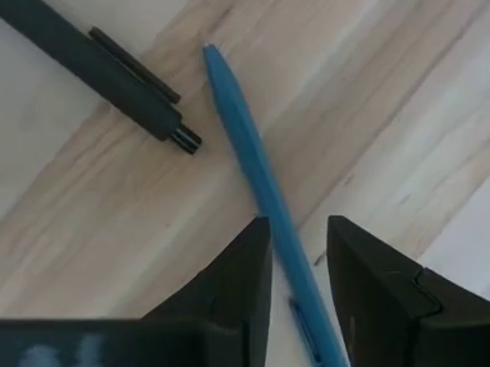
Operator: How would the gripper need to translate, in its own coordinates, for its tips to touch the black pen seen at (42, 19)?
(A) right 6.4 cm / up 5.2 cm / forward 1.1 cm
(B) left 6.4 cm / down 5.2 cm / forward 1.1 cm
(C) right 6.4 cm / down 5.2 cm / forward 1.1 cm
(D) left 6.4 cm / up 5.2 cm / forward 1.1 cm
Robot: (D) left 6.4 cm / up 5.2 cm / forward 1.1 cm
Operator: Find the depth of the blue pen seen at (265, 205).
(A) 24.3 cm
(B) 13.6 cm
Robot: (B) 13.6 cm
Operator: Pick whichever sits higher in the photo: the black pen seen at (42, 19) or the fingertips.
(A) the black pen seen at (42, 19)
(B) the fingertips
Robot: (A) the black pen seen at (42, 19)
